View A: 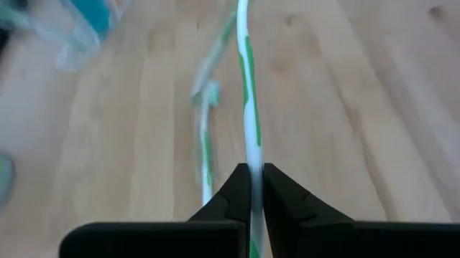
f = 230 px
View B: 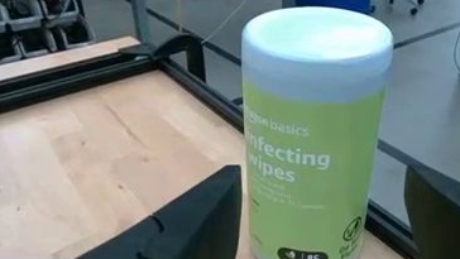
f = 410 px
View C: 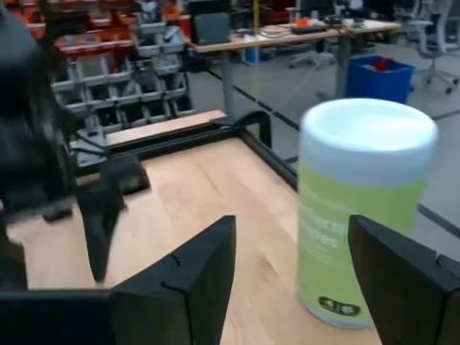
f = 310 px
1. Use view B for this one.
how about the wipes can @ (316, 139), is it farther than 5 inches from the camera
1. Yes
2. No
1. Yes
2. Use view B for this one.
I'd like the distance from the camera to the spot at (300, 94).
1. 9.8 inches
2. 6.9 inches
1. 9.8 inches
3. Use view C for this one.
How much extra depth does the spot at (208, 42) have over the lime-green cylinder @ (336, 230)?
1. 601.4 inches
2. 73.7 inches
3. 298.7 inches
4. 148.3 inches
2. 73.7 inches
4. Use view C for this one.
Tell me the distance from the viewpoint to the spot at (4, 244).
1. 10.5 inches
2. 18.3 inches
1. 10.5 inches
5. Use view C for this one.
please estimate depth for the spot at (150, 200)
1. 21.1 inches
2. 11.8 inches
1. 21.1 inches
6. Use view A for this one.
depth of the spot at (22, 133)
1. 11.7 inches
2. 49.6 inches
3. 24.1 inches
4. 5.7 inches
1. 11.7 inches
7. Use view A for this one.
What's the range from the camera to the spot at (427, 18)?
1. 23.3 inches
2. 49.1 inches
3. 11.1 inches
3. 11.1 inches
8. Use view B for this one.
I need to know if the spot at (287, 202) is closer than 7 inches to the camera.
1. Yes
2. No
2. No
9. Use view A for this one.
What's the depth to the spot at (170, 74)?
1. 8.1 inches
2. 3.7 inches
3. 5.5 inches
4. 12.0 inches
4. 12.0 inches
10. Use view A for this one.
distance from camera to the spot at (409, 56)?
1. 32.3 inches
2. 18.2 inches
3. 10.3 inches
3. 10.3 inches
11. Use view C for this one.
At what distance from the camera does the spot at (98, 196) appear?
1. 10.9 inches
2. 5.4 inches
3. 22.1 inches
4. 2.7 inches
1. 10.9 inches
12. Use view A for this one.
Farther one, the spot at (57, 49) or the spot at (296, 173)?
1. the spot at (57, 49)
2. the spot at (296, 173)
1. the spot at (57, 49)
